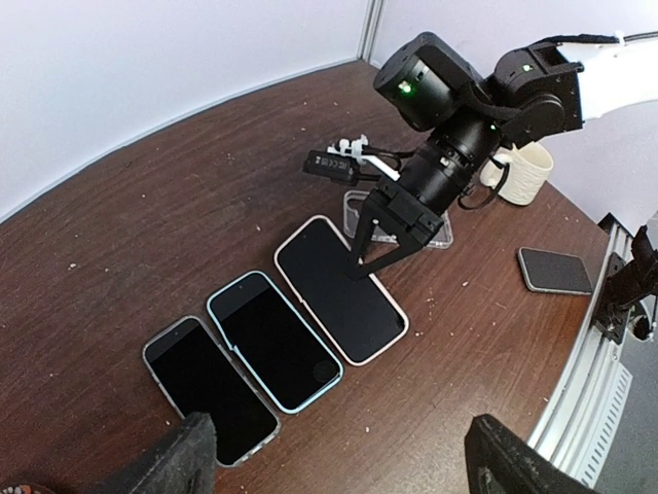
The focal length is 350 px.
[request] What's the range from the camera to the spot at <514, 66> in inches?
[reply] 9.2 inches
[request] What's the range from the camera to the spot at <450, 391> in inches?
[reply] 13.5 inches
[request] What's the range from the camera to the spot at <444, 363> in inches?
[reply] 14.2 inches
